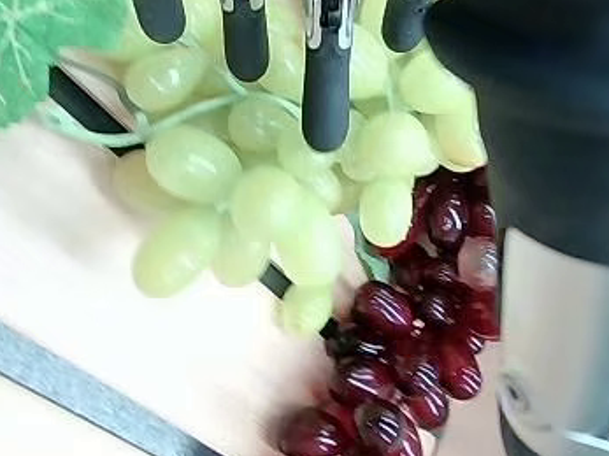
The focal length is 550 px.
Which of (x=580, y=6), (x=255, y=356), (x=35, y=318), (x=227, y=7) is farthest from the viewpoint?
(x=255, y=356)

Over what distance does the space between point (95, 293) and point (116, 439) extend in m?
0.054

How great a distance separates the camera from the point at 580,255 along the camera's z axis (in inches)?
2.44

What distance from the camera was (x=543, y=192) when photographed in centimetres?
6.0

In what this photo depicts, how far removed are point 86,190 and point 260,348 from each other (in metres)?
0.099

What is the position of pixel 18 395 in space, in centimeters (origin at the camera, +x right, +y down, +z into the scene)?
(-9.1, 5.3, 17.8)

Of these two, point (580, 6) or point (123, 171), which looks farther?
point (123, 171)

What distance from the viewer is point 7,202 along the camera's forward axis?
17.3cm

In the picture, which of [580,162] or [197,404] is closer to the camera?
[580,162]

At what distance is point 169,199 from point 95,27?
0.058m

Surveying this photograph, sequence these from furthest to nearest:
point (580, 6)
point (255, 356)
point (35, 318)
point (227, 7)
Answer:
1. point (255, 356)
2. point (35, 318)
3. point (227, 7)
4. point (580, 6)

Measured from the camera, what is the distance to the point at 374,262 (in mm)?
266

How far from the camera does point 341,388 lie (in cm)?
24.4

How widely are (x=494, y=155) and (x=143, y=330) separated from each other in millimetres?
168

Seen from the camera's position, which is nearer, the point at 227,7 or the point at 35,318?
the point at 227,7

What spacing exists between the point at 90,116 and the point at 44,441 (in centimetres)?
10.9

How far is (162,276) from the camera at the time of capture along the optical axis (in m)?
0.178

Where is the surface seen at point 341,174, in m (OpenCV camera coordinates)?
(0.014, -0.020, 0.201)

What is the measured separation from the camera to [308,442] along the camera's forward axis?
23.8 cm

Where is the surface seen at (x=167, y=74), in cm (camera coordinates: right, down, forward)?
(-4.5, -5.0, 17.9)

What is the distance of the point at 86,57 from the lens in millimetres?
178

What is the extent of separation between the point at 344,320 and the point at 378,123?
105mm

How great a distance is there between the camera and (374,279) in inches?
10.38
